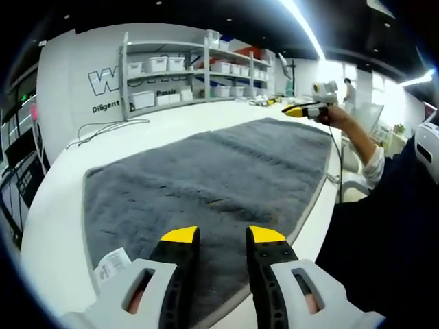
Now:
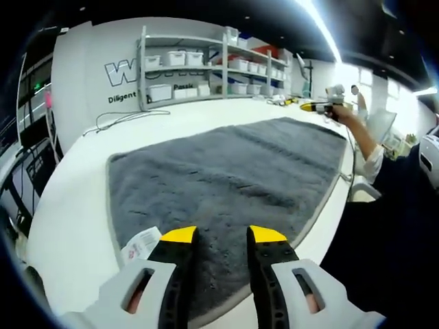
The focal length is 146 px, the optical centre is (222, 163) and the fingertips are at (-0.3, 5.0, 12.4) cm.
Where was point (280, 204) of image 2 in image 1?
[254, 220]
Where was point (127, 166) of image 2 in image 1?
[103, 180]
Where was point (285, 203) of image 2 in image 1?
[260, 218]
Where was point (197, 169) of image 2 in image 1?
[167, 183]
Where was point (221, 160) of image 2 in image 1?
[194, 170]
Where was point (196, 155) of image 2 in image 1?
[169, 166]
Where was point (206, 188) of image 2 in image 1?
[175, 204]
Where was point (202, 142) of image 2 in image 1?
[177, 152]
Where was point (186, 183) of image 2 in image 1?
[156, 198]
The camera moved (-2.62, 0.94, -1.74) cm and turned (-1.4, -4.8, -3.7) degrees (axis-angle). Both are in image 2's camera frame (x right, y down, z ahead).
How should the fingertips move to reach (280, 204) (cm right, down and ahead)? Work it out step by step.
In image 1: (254, 220)
Lens distortion: too large to triangulate
Estimated depth ≈ 16.1 cm
Right of the camera ≈ 7.0 cm
Down from the camera ≈ 5.0 cm
From the fingertips = (right, down, depth) − fingertips = (7.0, 5.0, 16.1) − (-0.3, 5.0, 12.4) = (7.3, 0.0, 3.7) cm
Between the fingers? no
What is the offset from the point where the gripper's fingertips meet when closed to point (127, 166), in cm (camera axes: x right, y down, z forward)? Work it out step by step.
In image 1: (103, 180)
Lens distortion: too large to triangulate
Estimated depth ≈ 23.4 cm
Right of the camera ≈ -17.9 cm
Down from the camera ≈ 0.5 cm
From the fingertips = (right, down, depth) − fingertips = (-17.9, 0.5, 23.4) − (-0.3, 5.0, 12.4) = (-17.6, -4.5, 11.0) cm
Between the fingers? no
